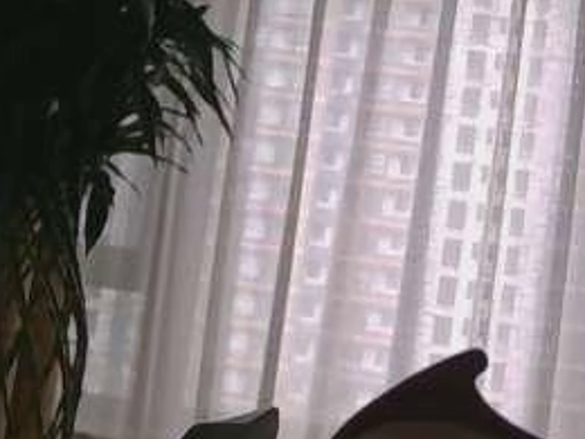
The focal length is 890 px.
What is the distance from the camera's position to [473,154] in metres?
2.453

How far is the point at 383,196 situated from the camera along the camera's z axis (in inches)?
97.72

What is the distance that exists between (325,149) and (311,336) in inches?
20.56

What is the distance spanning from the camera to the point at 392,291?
2.458m

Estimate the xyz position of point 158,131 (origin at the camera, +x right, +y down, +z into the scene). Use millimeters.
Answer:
(-278, -188, 1977)

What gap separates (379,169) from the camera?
249.0 cm

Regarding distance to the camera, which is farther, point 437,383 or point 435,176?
point 435,176

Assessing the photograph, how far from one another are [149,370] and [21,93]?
102.3cm

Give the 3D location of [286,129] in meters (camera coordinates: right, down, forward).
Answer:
(-0.008, -0.254, 2.542)

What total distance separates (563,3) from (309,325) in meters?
1.161

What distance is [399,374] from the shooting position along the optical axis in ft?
7.959

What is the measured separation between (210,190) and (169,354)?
47.2cm

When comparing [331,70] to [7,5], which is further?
[331,70]

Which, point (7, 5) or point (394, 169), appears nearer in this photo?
point (7, 5)

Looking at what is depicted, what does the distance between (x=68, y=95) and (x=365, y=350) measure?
108.1 cm

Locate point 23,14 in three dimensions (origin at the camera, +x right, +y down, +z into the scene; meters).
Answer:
(-0.493, -0.383, 1.761)

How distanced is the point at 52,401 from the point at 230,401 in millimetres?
484

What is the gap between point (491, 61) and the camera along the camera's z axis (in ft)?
8.088

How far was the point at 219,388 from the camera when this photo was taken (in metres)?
2.512

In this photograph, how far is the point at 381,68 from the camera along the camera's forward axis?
2.512 metres

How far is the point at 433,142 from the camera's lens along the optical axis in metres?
2.472
